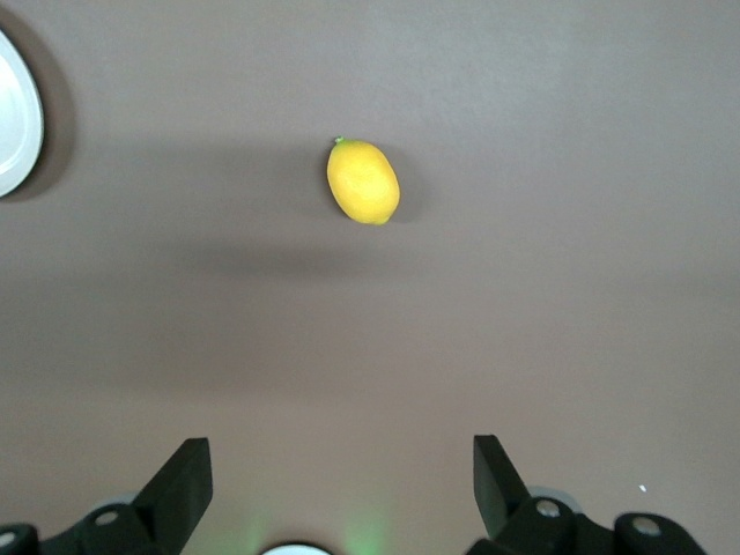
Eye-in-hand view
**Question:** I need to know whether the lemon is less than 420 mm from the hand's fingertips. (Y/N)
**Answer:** Y.

